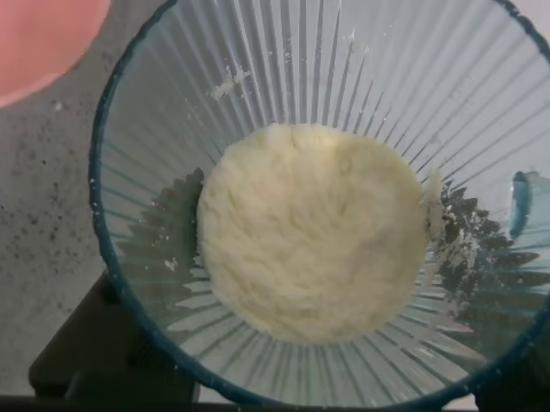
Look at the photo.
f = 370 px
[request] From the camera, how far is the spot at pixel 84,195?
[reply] Around 0.228 meters
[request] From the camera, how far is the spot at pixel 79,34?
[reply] Around 0.145 meters
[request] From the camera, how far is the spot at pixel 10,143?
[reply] Around 0.193 meters
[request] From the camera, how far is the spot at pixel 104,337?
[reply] Around 0.071 meters
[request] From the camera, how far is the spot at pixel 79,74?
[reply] Around 0.212 meters
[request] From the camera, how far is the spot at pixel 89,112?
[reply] Around 0.221 meters
